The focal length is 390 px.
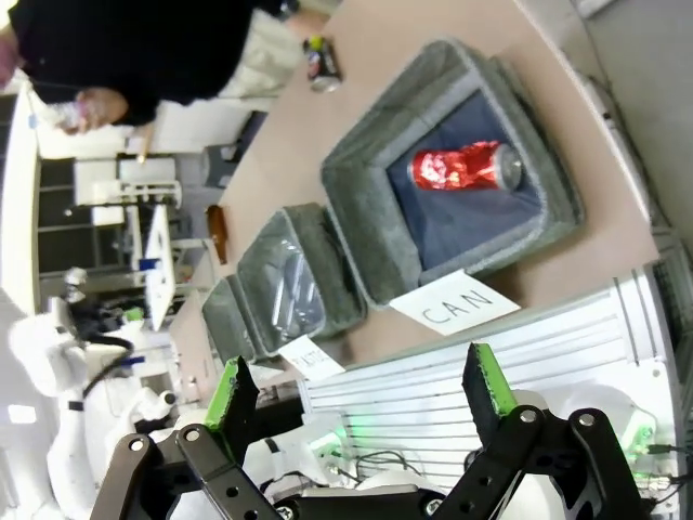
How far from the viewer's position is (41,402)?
3408 mm

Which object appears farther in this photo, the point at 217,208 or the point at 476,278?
the point at 217,208

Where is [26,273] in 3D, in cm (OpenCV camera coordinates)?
(-392.7, 7.8, 359.5)

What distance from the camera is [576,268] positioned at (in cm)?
35.9

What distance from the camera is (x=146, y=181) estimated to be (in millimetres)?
4102

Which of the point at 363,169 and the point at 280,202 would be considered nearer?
the point at 363,169

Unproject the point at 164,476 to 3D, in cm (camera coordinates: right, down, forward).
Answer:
(-5.1, 5.7, 8.8)

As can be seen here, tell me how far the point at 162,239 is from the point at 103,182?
2783 millimetres

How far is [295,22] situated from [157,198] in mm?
4038

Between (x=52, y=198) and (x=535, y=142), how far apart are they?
560.5cm

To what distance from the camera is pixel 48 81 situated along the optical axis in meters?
0.570

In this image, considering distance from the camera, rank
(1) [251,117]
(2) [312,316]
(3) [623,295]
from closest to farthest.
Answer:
(3) [623,295], (2) [312,316], (1) [251,117]

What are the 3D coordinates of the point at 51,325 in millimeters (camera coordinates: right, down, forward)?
(-630, 123, 650)

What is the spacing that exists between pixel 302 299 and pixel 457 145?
46.1 cm

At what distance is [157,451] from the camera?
9.1 centimetres

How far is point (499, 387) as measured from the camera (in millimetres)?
109

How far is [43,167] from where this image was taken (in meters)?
3.989

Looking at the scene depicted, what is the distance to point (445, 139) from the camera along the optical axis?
1.557ft

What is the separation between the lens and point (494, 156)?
387 mm

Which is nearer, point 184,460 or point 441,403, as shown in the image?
point 184,460

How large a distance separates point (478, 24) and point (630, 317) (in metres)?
0.389

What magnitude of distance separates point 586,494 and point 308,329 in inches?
29.06

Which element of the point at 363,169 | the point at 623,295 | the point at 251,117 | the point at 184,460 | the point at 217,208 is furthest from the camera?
the point at 251,117
